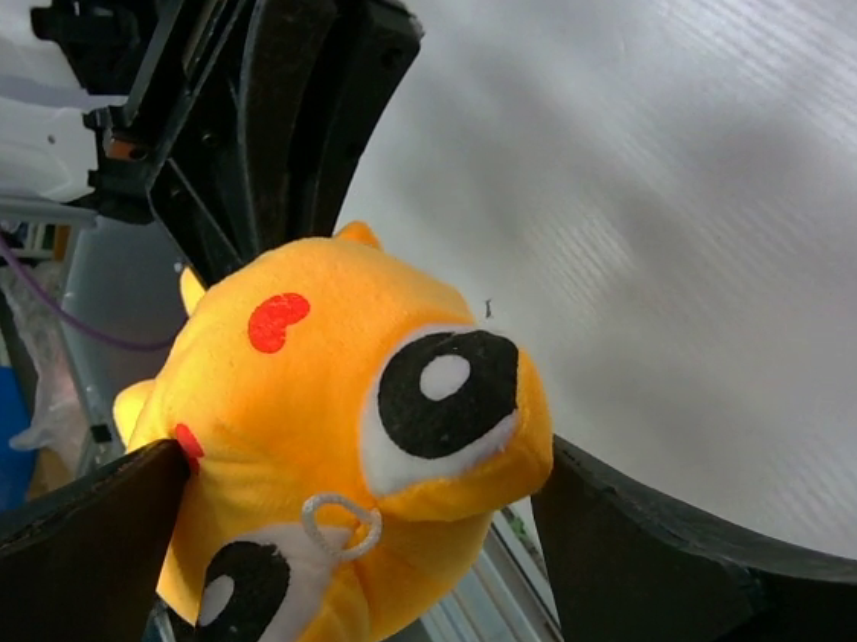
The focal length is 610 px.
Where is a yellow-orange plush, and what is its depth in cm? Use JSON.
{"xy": [357, 426], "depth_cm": 12.1}
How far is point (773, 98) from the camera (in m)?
0.260
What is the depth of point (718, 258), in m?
0.282
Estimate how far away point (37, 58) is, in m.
0.277
